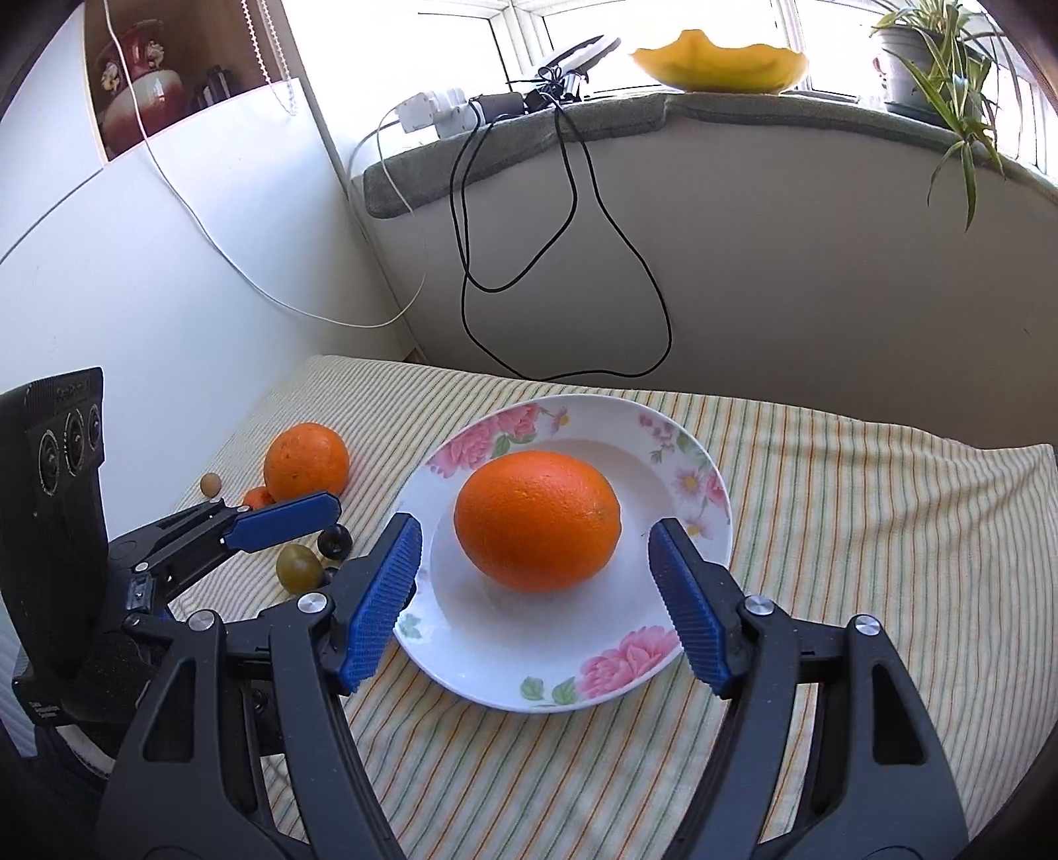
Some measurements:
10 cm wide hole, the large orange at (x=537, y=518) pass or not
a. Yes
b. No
a
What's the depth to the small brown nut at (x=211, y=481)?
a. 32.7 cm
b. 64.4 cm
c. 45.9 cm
a
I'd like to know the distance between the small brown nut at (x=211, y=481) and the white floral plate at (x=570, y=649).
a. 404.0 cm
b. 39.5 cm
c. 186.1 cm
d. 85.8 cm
b
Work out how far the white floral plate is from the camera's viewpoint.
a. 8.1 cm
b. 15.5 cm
b
